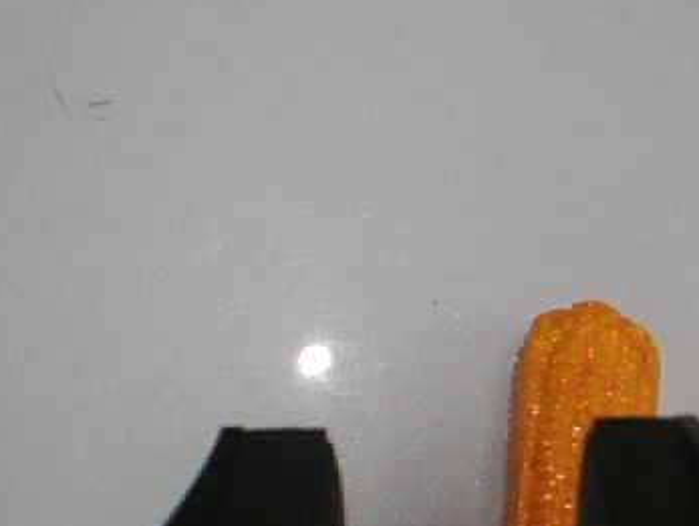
Relative to the camera, is the spot at pixel (25, 232) farther off than the spot at pixel (599, 387)? Yes.
quick q: the spot at pixel (401, 506) under 0.56m from the cam? Yes.
What's the length of the vector from the spot at pixel (307, 144) to the spot at pixel (387, 424)? ~0.138m
Is the spot at pixel (387, 424) nearer to the camera than the spot at pixel (307, 144), or the other way round? Going with the spot at pixel (387, 424).
Tell me the distance from the viewpoint to the spot at pixel (597, 242). The depth is 0.374m.
Give me the range from the camera to the spot at pixel (452, 432). 0.339m.
Tell me how far it is between the spot at pixel (452, 432) and the spot at pixel (597, 242). approx 0.095m
